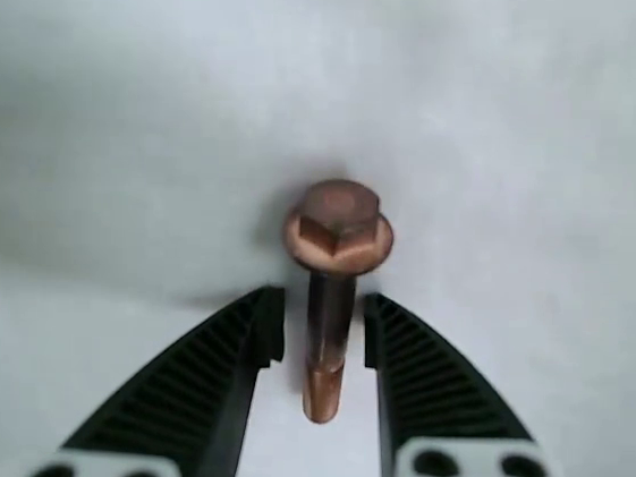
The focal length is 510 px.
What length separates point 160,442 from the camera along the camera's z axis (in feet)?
0.28

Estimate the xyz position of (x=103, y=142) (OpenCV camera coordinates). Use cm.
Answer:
(-5.0, -2.3, 11.9)

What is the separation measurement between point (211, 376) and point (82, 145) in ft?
0.21

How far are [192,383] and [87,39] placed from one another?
0.07m

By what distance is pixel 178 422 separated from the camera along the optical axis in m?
0.09

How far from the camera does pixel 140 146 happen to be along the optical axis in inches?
4.73

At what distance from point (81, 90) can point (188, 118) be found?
2.4 centimetres

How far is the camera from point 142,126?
11.8 cm

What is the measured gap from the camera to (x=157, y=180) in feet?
0.41

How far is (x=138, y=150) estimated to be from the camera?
0.12 m

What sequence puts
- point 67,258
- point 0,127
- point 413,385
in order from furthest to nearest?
point 67,258 > point 0,127 > point 413,385

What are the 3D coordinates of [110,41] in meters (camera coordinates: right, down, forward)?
(-0.044, -0.042, 0.107)

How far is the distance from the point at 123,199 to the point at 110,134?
0.057ft

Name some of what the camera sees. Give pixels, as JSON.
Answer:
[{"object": "bolt", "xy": [332, 249]}]

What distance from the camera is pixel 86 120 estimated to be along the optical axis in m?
0.12

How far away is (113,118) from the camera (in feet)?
0.38

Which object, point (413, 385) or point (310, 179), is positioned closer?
point (413, 385)
